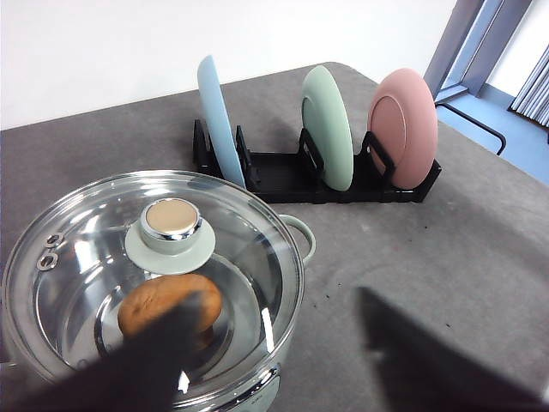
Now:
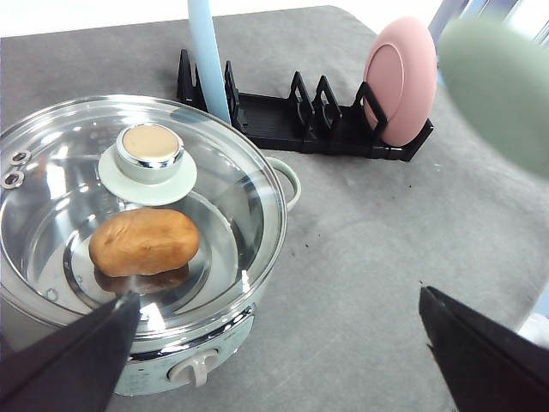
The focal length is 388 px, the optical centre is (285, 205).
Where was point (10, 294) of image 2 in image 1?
[48, 372]
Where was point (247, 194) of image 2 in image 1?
[265, 249]
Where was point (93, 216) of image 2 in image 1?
[120, 286]
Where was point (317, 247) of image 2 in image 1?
[338, 297]
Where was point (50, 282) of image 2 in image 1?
[81, 353]
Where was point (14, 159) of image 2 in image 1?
[48, 241]
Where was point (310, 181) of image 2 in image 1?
[326, 230]
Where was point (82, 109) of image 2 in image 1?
[107, 187]
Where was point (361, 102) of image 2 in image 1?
[368, 150]
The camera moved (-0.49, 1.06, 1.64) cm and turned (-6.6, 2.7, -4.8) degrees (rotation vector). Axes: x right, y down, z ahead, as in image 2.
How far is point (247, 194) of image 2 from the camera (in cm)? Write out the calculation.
Match in image 1: (265, 249)
Lens distortion: small
Corrected for the turn = (265, 249) rotated by (6.6, -2.7, 4.8) degrees = (245, 202)
Disparity in y = 202 - 194 = 8 px, too small to triangulate
Depth by eye ≈ 39.5 cm
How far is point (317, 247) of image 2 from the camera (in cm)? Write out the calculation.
Match in image 1: (338, 297)
Lens distortion: small
Corrected for the turn = (338, 297) rotated by (6.6, -2.7, 4.8) degrees = (313, 254)
Disparity in y = 254 - 247 = 7 px, too small to triangulate
Depth by eye ≈ 52.2 cm
